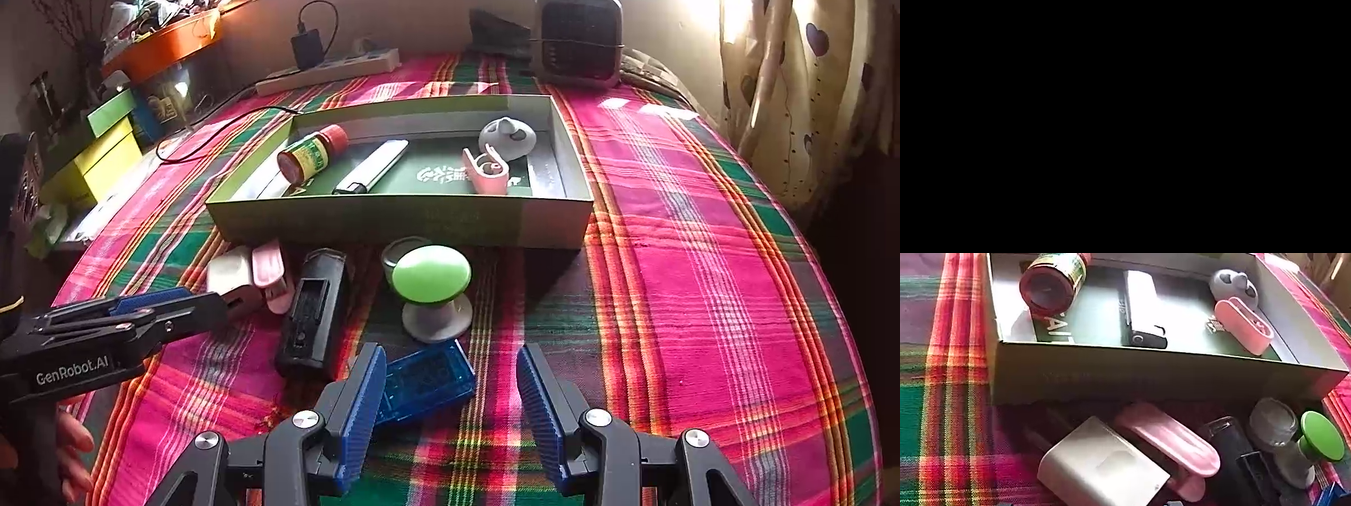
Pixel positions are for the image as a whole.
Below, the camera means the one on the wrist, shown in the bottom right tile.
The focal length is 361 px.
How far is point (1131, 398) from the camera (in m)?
0.17
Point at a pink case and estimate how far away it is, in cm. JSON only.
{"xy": [1179, 438], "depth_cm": 14.4}
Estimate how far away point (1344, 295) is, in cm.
53.0
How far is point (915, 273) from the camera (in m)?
0.20
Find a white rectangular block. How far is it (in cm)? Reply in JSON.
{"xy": [1105, 478], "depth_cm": 12.7}
